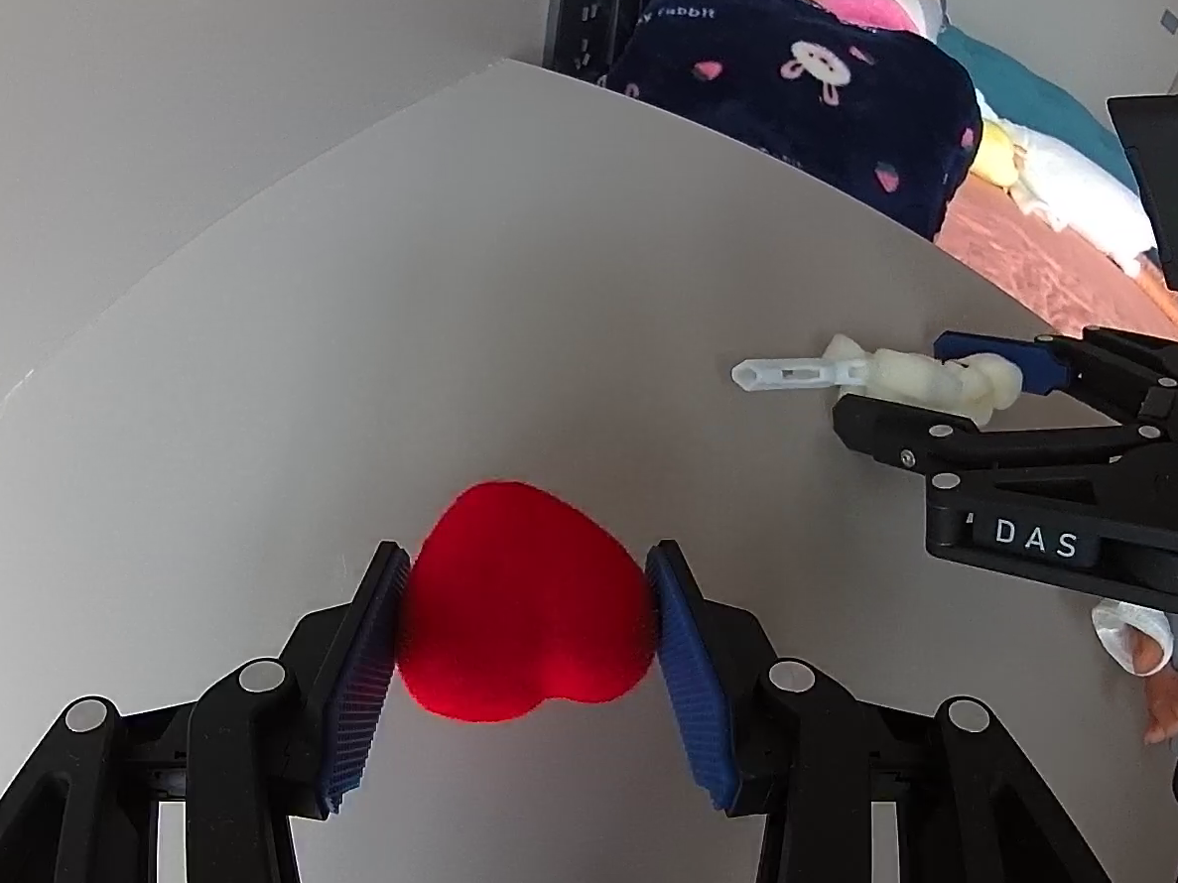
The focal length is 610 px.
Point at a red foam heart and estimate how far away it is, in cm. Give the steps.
Location: (525, 607)
Endpoints: (402, 602), (650, 602)
Size in the image = 650 - 402 = 248 px
Actual size ≈ 4.3 cm
Depth = focal length · actual size / size in the image = 610 · 4.3 / 248 = 10.6 cm
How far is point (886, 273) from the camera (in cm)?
24.1
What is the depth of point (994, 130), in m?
0.922
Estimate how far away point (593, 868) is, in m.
0.108
